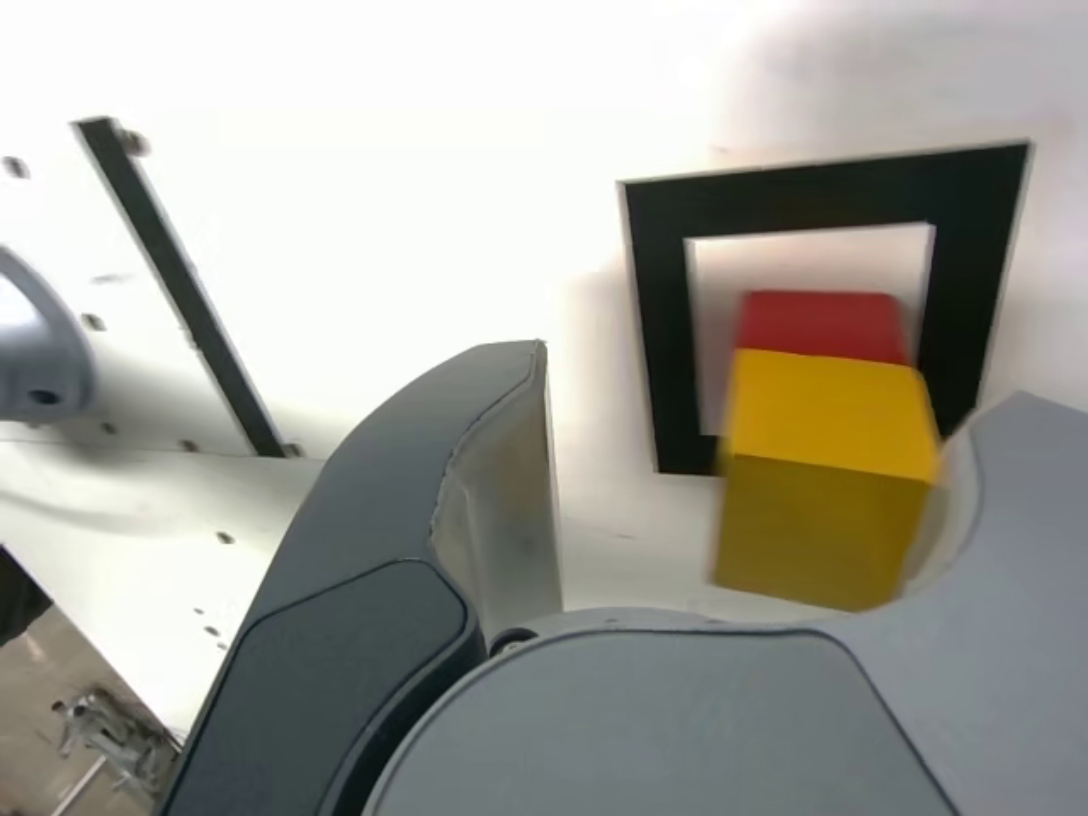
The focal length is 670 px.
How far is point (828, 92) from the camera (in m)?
0.158
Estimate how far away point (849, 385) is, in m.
0.146
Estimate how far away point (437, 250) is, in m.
0.217
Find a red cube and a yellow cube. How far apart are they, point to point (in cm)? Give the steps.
Red cube: pixel (816, 322), depth ≈ 17.2 cm
Yellow cube: pixel (823, 493), depth ≈ 12.9 cm
Gap in the image plane ≈ 4.3 cm
Depth gap = 17.2 - 12.9 = 4.3 cm
Total distance = sqrt(gap in the image plane^2 + depth gap^2) = sqrt(4.3^2 + 4.3^2) = 6.1 cm
